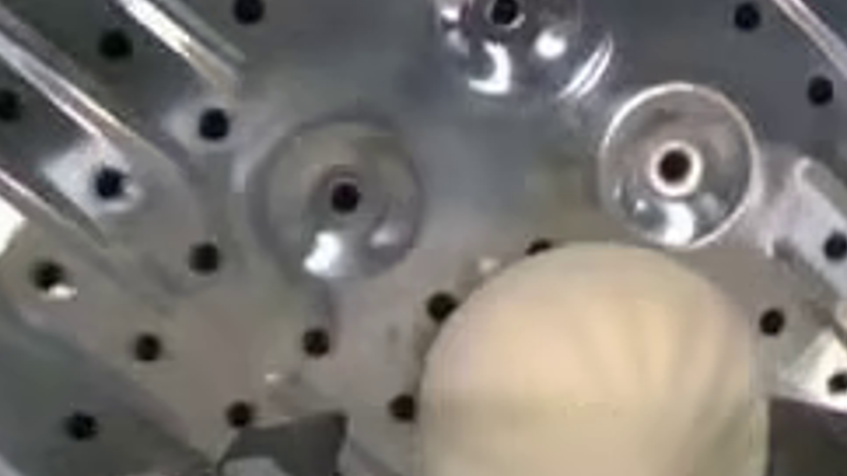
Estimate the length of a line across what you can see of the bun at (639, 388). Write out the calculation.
Actual span ≈ 7.3 cm
Opposite edges: (421, 388), (768, 388)
Span in pixels = 768 - 421 = 347 px
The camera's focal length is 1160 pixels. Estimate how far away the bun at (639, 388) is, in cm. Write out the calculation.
Distance from the camera = focal length * actual span / span in pixels = 1160 * 7.3 / 347 = 24.4 cm
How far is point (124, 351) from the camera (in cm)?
24.0
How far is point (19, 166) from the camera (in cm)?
22.8
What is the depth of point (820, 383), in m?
0.273
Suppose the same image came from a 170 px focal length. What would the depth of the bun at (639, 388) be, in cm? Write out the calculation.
Distance from the camera = focal length * actual span / span in pixels = 170 * 7.3 / 347 = 3.6 cm
